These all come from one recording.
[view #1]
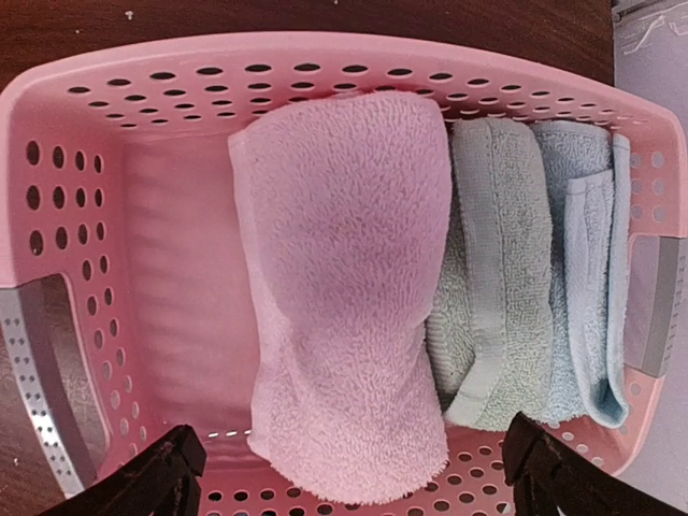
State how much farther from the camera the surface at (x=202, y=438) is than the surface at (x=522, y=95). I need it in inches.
2.3 in
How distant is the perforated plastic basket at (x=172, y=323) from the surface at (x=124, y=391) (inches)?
1.7 in
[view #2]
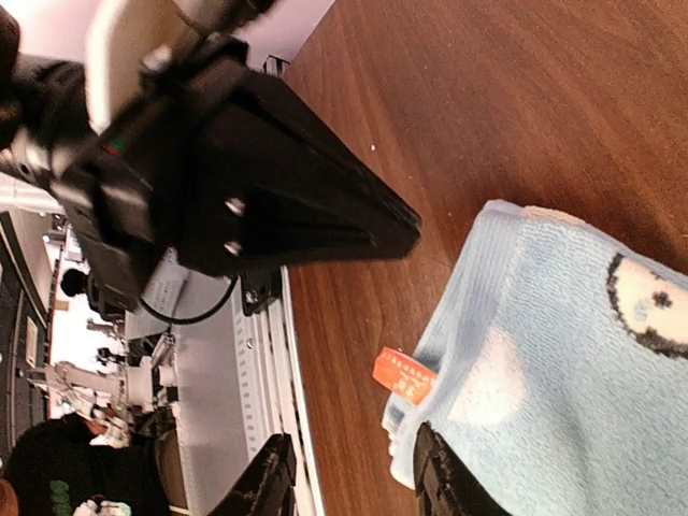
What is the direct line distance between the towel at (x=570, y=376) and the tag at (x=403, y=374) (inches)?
2.8 in
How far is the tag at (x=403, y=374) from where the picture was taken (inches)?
5.9 in
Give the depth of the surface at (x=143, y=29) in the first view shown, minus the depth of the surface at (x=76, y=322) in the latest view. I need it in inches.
-90.3 in
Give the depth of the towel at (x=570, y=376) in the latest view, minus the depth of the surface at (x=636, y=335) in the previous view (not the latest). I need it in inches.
-2.2 in
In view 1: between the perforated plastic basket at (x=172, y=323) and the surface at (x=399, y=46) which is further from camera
the perforated plastic basket at (x=172, y=323)
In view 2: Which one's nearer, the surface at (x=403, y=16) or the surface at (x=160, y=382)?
the surface at (x=403, y=16)
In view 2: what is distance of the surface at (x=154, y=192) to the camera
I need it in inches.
3.0 in
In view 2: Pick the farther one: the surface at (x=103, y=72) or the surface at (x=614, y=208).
the surface at (x=614, y=208)
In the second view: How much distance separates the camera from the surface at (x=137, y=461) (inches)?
30.1 in
